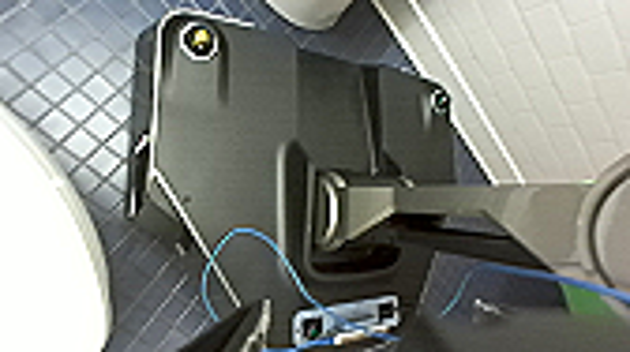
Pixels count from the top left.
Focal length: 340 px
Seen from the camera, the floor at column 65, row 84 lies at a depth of 65.4 cm.
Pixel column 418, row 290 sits 66.1 cm from the camera.
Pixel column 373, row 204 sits 43.6 cm from the camera.
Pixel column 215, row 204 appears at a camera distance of 48.0 cm.
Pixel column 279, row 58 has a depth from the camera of 57.0 cm.
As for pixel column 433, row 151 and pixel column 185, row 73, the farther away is pixel column 433, row 151.
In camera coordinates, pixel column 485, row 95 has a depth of 112.3 cm.
